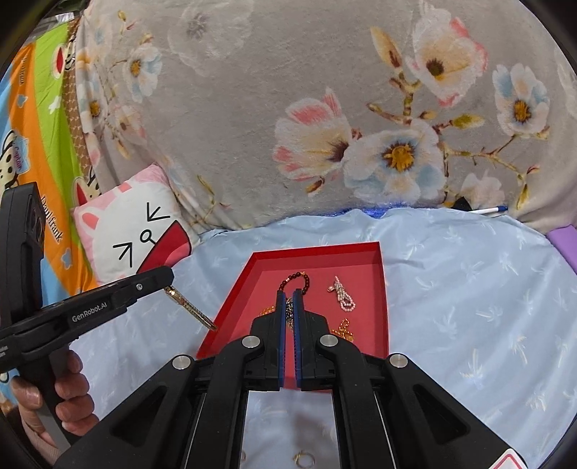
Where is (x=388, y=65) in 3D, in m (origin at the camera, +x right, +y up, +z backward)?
(0.163, 0.295, -0.256)

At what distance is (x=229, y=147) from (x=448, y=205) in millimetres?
529

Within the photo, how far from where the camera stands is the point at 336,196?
49.7cm

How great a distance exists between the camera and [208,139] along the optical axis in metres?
0.460

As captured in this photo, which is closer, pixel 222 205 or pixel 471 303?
pixel 471 303

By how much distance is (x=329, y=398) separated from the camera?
0.707 feet

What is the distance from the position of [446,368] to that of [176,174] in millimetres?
742

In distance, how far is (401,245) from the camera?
1.212ft

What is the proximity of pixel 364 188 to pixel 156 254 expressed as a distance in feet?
1.813

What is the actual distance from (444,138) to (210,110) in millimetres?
484

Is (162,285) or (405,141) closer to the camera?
(162,285)

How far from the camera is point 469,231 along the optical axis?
1.055ft

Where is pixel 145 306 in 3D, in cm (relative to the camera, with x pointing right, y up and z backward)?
(-36.1, -15.9, -45.7)

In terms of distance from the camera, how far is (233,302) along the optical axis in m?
0.357

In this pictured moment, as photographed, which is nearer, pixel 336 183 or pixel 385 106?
pixel 385 106

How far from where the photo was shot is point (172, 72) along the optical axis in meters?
0.340

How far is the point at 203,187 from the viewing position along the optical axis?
1.881ft
